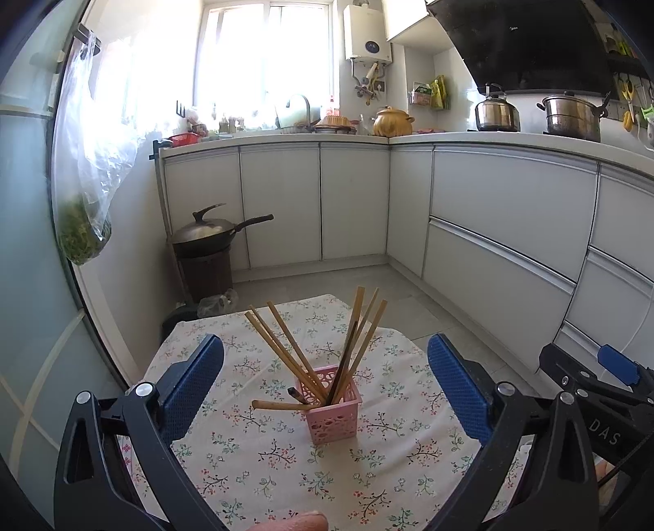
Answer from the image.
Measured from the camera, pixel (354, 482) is 0.25 m away.
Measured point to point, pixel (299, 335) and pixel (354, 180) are 1.00 m apart.
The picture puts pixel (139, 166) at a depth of 0.73 m.
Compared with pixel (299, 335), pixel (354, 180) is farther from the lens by 0.75 m.
